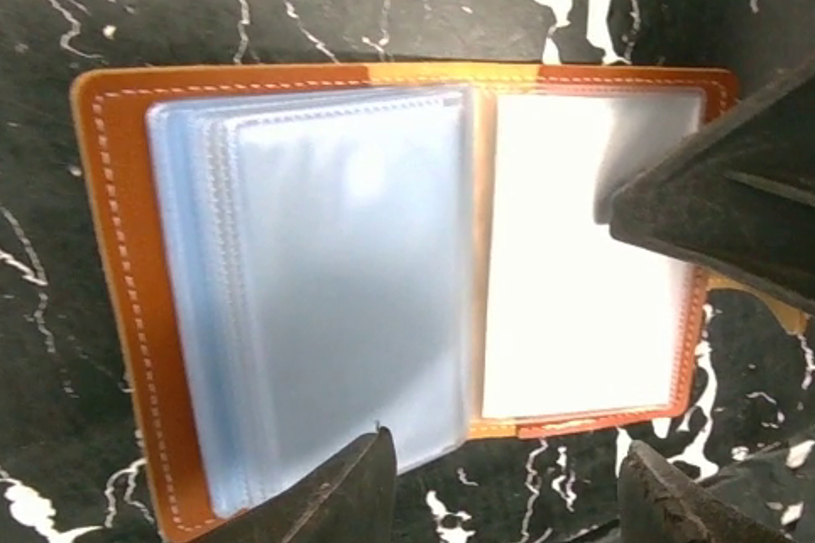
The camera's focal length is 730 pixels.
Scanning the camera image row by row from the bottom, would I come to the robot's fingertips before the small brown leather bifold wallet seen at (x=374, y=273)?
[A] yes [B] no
A
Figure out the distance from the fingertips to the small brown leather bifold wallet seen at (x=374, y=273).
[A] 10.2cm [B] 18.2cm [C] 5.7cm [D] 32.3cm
C
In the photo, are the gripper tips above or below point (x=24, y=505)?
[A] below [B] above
B
